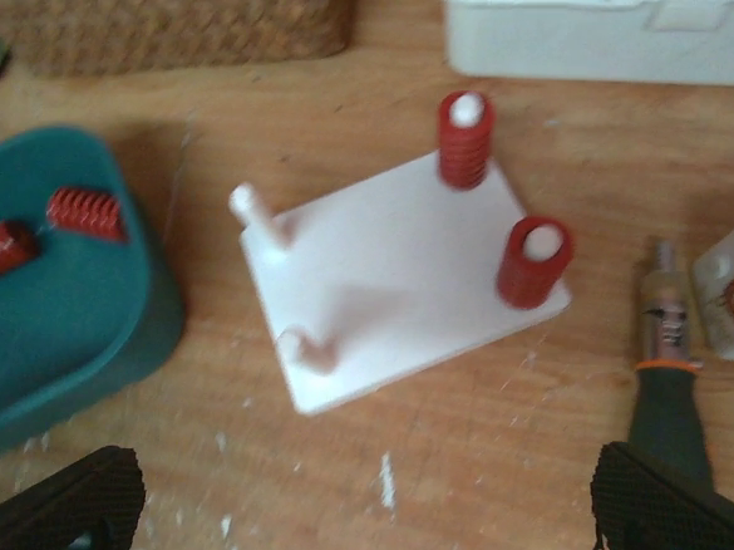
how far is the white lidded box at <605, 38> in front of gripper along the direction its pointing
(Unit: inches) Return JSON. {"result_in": 9.9}
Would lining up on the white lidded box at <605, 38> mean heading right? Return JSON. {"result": true}
